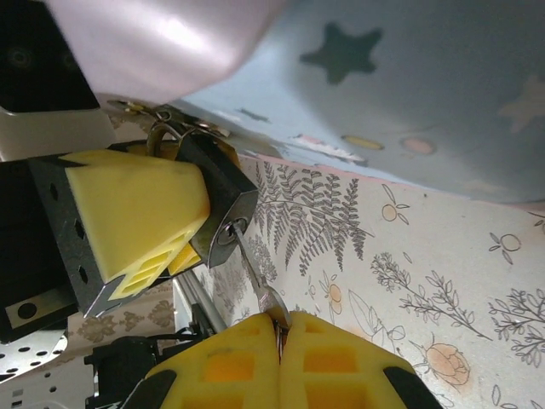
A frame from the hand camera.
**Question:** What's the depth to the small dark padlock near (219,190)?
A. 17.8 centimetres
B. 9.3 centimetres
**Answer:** B

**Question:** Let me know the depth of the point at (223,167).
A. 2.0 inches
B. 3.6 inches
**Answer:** B

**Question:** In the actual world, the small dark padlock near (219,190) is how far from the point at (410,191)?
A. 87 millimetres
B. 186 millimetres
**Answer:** A

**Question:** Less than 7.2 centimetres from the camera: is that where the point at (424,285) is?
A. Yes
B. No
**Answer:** B

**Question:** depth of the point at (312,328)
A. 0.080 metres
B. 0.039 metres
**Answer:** A

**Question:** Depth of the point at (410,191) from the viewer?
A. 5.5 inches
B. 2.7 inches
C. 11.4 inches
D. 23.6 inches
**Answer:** A

